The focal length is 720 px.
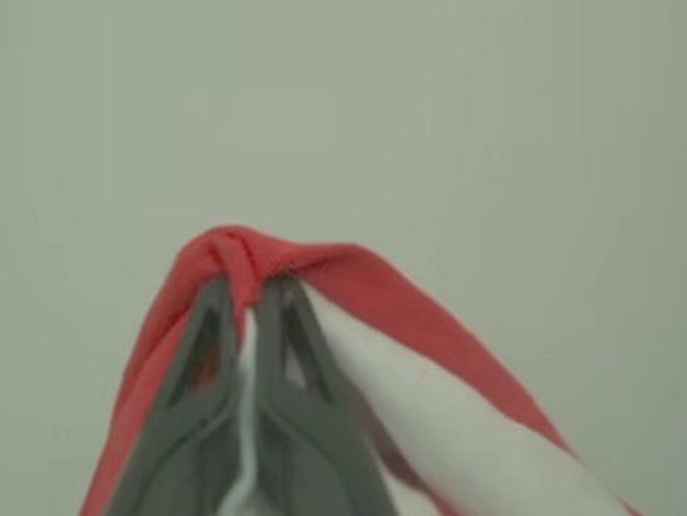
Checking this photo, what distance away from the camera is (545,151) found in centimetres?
53.0

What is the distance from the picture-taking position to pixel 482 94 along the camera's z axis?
1.670 feet

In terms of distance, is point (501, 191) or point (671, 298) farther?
point (671, 298)

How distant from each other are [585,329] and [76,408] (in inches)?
14.40

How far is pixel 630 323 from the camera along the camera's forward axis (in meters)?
0.566

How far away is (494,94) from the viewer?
51.2cm

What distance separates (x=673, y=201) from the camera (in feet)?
1.887

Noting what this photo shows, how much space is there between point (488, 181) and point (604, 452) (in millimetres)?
228

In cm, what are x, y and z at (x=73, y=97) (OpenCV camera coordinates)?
(-16.0, -9.6, 40.5)

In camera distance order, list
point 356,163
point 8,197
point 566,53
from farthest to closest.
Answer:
1. point 566,53
2. point 356,163
3. point 8,197

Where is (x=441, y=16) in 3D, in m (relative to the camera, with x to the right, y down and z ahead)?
(0.064, -0.162, 0.495)

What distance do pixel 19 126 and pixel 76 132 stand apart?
0.033 metres

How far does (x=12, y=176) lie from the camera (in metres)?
0.394

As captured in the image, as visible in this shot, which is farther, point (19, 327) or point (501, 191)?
point (501, 191)

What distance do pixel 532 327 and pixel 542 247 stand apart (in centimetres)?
5.8

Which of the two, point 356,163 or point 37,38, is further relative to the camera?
point 356,163

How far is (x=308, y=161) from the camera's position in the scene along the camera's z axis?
463 mm

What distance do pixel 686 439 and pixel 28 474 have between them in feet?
1.619

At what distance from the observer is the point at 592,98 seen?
1.780 feet

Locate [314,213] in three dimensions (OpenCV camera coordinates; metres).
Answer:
(-0.020, -0.029, 0.465)

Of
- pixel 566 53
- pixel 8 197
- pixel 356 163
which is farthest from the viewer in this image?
pixel 566 53

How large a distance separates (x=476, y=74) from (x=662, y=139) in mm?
163

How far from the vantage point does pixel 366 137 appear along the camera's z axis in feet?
1.567
